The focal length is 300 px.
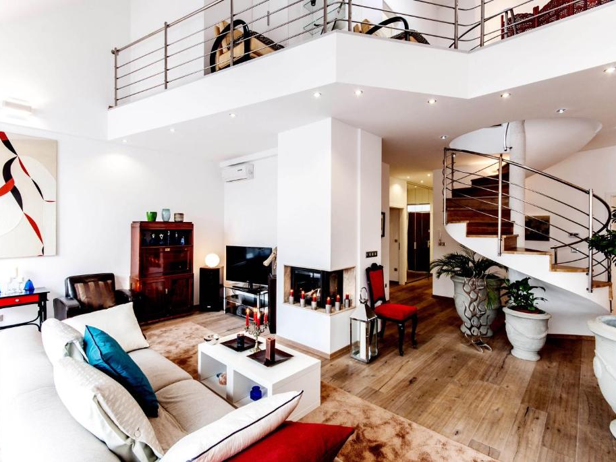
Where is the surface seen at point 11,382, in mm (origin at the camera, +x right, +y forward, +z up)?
(-1508, 1557, -772)

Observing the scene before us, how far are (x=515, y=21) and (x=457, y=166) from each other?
105 inches

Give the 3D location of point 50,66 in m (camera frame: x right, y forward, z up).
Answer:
(-3.53, 4.20, 2.27)

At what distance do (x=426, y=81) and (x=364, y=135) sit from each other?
4.02ft

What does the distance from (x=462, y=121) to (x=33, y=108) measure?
5577 mm

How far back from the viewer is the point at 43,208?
13.6ft

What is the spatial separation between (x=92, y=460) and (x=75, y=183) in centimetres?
458

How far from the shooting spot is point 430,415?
2463mm

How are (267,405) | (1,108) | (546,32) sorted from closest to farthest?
(267,405)
(546,32)
(1,108)

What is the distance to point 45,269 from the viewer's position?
4.19 meters

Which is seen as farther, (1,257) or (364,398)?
(1,257)

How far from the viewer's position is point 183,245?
5.19 m

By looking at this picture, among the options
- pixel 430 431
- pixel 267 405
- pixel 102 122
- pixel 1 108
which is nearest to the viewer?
pixel 267 405

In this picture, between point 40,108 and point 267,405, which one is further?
point 40,108

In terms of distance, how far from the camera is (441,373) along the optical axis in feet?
10.4

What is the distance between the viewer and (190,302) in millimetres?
5217

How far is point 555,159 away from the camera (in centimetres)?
467

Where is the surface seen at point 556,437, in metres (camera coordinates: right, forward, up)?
(1.83, 2.22, -1.52)

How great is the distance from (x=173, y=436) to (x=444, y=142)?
16.0 ft

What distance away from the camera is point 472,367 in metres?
3.32

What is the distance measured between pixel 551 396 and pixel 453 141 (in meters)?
3.64

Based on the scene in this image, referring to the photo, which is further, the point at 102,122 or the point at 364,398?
the point at 102,122

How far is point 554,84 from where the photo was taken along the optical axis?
2798 mm
